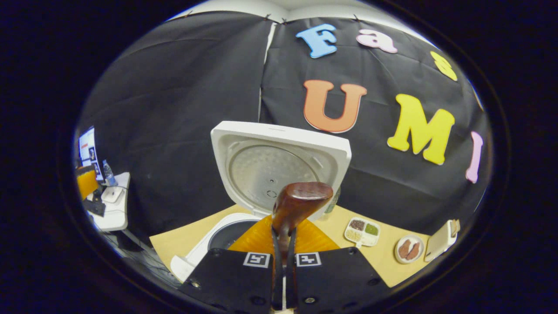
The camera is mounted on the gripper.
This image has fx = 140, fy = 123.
* **nearer item, pixel (344,202) vs pixel (345,220):** pixel (345,220)
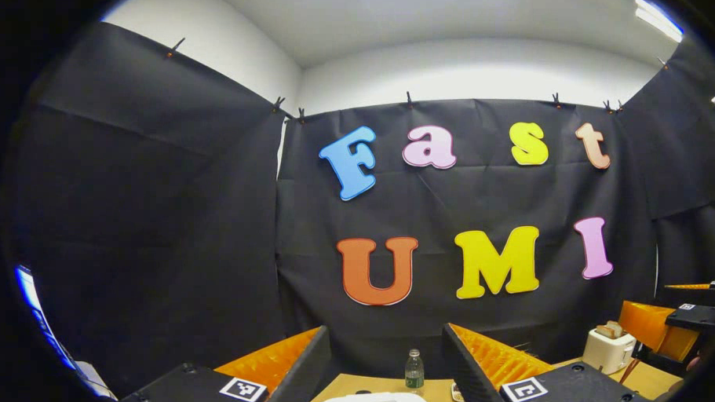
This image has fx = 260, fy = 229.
* **nearer item, pixel (527,49) vs pixel (267,58):** pixel (527,49)
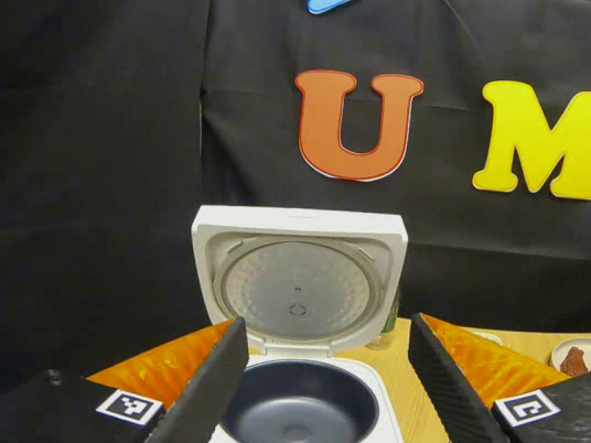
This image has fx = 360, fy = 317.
* **nearer item, pixel (253,2) vs pixel (109,89):** pixel (109,89)
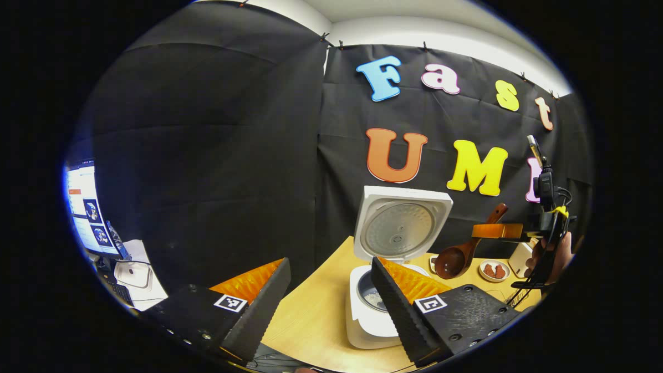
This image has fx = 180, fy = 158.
* **nearer item, pixel (373,166) vs pixel (390,225):** pixel (390,225)
